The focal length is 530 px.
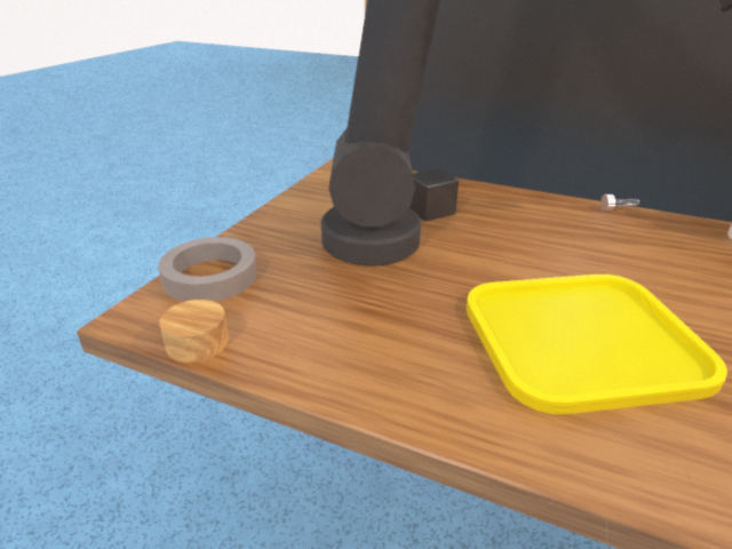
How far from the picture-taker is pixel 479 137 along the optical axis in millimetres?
1065

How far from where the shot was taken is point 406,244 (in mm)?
639

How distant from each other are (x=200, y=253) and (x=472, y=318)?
0.33 m

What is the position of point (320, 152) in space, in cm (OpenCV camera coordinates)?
(-23.6, -63.7, 279.7)

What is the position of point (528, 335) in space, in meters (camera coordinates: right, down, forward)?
(0.159, 0.060, 0.523)

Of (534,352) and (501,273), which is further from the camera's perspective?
(501,273)

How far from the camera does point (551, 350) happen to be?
0.50 m

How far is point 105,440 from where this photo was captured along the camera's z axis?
1.17 meters

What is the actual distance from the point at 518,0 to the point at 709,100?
0.36m

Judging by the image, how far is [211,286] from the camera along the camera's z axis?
565 millimetres

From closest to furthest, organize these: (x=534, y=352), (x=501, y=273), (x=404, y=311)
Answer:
(x=534, y=352), (x=404, y=311), (x=501, y=273)

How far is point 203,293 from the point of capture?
0.57 metres

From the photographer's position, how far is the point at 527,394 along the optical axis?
0.44m

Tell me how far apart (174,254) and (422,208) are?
330 millimetres

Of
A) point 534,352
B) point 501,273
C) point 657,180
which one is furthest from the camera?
point 657,180

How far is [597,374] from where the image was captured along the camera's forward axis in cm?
47.6

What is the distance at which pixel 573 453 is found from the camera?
40.6 centimetres

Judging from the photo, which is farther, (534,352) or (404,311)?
(404,311)

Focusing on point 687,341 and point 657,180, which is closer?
point 687,341

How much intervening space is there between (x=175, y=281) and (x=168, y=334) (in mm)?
100

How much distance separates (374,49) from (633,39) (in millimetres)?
572

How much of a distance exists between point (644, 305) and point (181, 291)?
1.613 feet

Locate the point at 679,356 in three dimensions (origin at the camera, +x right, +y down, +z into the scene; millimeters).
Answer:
(292, 76, 498)
